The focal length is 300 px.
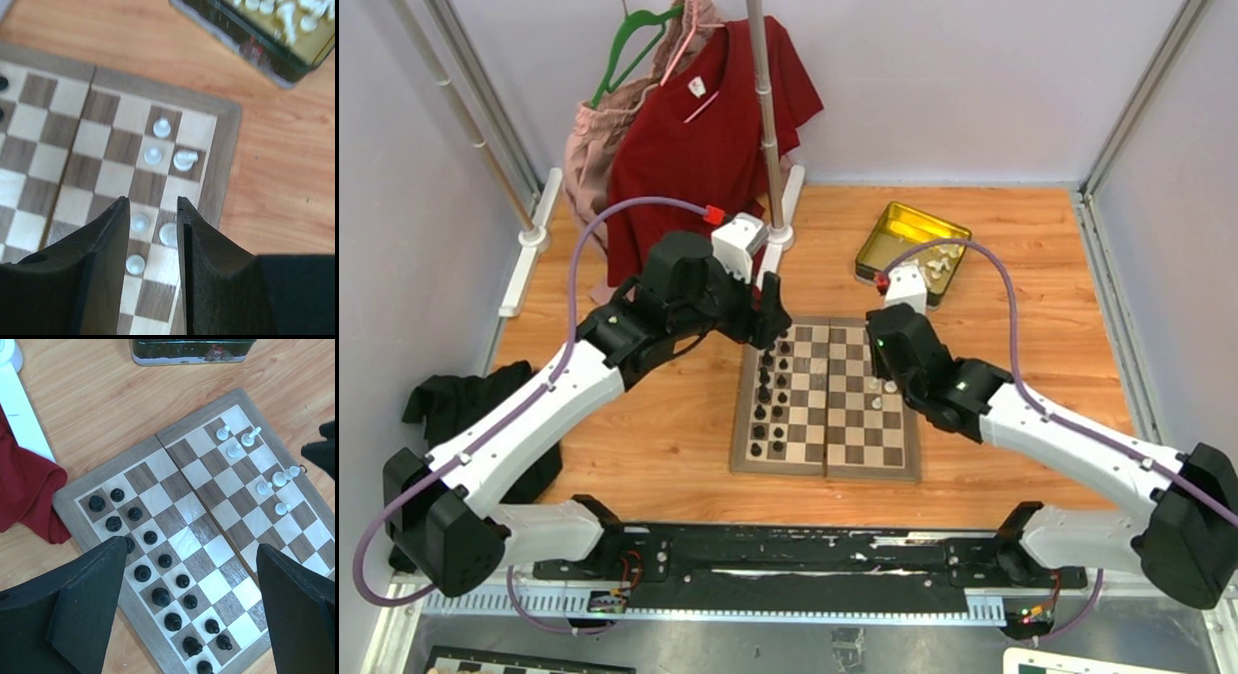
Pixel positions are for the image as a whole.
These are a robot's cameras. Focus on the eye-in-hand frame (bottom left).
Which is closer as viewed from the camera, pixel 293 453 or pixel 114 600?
pixel 114 600

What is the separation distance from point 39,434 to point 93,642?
30.7cm

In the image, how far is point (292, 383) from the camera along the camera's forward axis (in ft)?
1.47

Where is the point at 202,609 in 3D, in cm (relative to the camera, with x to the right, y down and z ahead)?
(4.1, 11.8, 34.1)

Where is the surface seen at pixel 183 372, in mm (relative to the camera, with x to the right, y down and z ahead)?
(23, -190, 426)

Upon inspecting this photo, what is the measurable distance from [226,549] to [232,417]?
17.4 centimetres

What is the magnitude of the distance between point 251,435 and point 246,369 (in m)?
0.14

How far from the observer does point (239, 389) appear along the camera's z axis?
405 millimetres

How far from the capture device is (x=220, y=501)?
36.7 centimetres

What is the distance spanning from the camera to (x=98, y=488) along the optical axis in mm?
352

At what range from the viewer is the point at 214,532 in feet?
1.18

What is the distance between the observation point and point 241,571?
35.5cm

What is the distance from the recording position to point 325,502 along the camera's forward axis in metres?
0.39

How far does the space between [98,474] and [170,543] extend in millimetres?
114

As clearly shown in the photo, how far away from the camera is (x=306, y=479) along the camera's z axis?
393 mm

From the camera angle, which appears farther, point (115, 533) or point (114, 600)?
point (115, 533)

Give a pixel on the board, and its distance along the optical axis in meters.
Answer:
(190,506), 0.361 meters

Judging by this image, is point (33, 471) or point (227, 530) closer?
point (33, 471)
